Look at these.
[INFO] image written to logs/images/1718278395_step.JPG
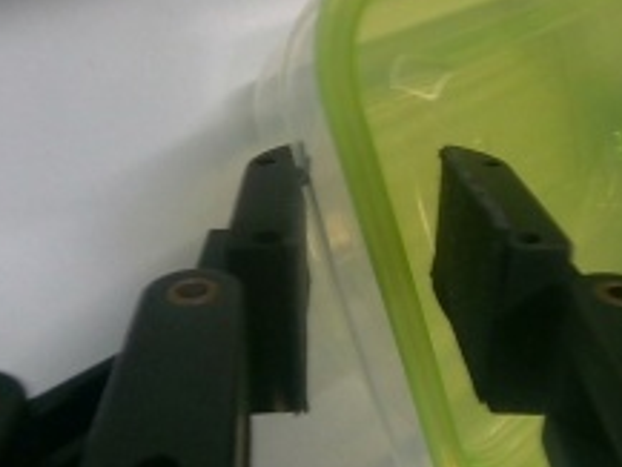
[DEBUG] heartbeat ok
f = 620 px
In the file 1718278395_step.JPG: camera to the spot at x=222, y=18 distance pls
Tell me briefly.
About 5.9 in from the camera.
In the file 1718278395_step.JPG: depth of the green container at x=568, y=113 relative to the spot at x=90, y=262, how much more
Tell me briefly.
Close to 2.5 in.
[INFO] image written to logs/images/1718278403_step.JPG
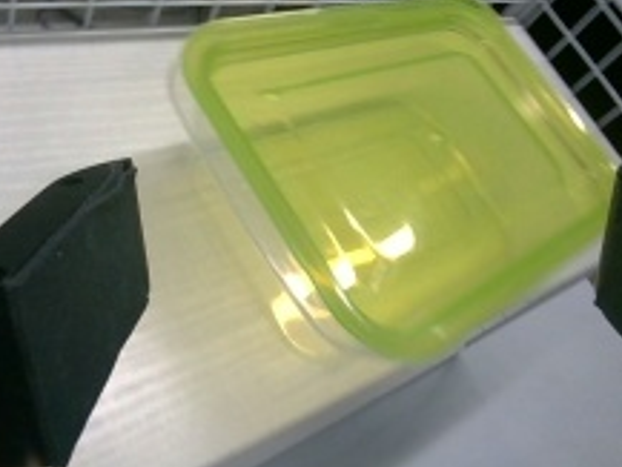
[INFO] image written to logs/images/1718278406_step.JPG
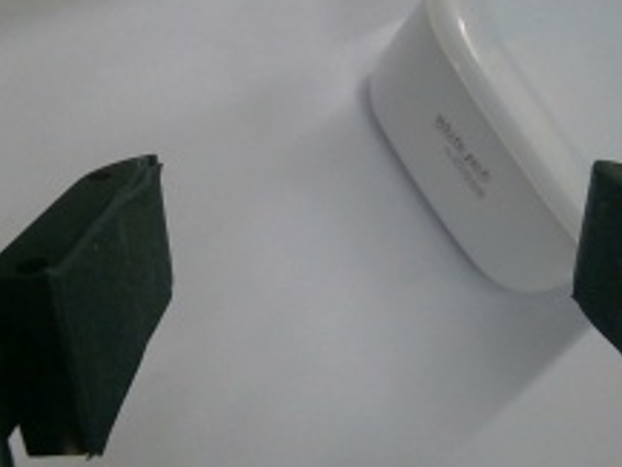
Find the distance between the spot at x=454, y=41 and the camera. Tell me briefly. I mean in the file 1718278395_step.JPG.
Estimated at 6.7 in.
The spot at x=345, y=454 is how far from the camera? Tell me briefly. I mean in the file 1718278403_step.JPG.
It's roughly 15.8 in from the lens.
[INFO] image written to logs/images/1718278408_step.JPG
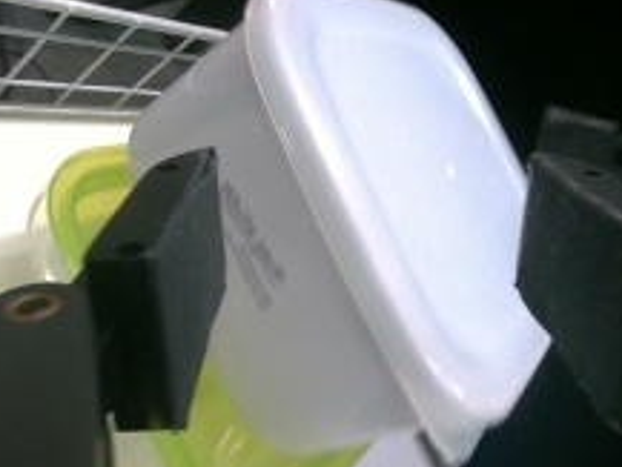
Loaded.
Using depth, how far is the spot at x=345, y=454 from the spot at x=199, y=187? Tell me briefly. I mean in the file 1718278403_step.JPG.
I'd say 9.8 in.
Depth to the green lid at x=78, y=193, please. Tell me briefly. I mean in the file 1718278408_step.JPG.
6.5 in, roughly.
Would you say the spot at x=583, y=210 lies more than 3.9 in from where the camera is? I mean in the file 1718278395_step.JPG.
yes
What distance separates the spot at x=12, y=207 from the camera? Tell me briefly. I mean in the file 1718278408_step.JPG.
Estimated at 8.4 in.
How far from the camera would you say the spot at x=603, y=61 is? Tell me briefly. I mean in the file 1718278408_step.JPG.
Estimated at 44.9 in.
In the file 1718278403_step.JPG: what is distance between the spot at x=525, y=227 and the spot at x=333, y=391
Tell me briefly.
About 3.3 in.
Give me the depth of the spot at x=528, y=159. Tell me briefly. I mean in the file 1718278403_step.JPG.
I'd estimate 9.0 in.
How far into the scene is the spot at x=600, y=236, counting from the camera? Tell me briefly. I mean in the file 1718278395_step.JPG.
Roughly 8.0 in from the viewpoint.
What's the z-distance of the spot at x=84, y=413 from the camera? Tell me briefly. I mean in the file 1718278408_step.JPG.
2.4 in, roughly.
